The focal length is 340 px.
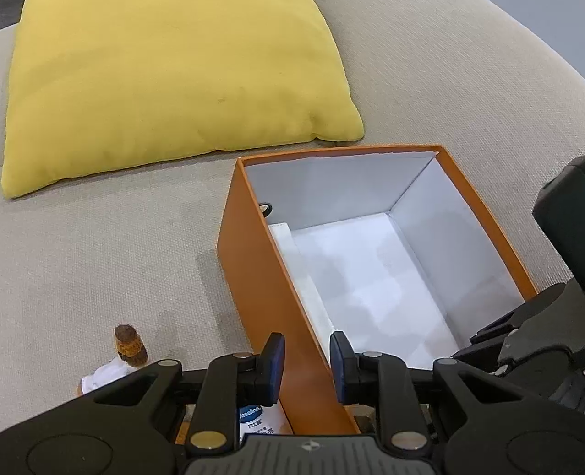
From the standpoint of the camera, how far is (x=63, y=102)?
256mm

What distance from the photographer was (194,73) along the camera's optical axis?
0.295 m

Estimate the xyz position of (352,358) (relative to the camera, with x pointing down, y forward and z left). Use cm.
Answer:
(3.8, 10.2, -1.9)

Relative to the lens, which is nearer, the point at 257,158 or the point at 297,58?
the point at 257,158

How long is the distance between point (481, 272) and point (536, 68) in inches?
8.60

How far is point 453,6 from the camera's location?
0.310 meters

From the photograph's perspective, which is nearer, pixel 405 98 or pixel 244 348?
pixel 244 348

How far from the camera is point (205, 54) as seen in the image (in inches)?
11.76

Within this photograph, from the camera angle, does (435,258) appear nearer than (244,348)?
No

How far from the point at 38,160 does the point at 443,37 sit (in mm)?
456

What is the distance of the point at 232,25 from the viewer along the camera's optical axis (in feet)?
1.018

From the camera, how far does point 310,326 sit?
0.502 feet

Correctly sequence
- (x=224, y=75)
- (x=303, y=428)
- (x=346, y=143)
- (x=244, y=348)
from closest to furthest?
1. (x=303, y=428)
2. (x=244, y=348)
3. (x=224, y=75)
4. (x=346, y=143)

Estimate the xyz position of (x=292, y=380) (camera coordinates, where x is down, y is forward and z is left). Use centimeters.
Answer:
(8.0, 18.0, 0.0)

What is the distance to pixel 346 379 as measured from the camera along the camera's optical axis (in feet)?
0.305

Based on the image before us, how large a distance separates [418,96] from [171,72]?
0.879 ft

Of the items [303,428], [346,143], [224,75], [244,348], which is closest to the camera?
[303,428]

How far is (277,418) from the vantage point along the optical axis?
20.8cm

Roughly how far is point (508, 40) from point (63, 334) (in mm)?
500

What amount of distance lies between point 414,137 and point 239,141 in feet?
0.630

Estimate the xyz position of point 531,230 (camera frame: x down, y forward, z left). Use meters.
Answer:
(-0.009, 0.258, -0.219)

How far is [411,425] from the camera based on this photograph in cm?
5.9

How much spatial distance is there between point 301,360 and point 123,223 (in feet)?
0.683
